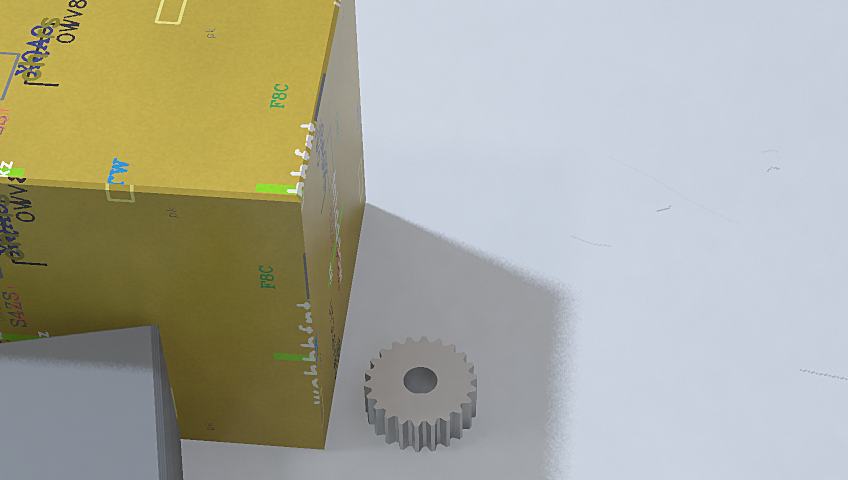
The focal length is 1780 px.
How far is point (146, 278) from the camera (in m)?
0.322
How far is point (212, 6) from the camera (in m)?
0.336
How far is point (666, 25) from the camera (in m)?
0.442
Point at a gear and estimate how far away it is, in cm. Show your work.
Location: (416, 410)
Opposite edges: (365, 394), (476, 394)
Apparent size = 476 − 365 = 111 px
Real size ≈ 2.2 cm
Distance from the camera = focal length × real size / apparent size = 1780 × 2.2 / 111 = 35.3 cm
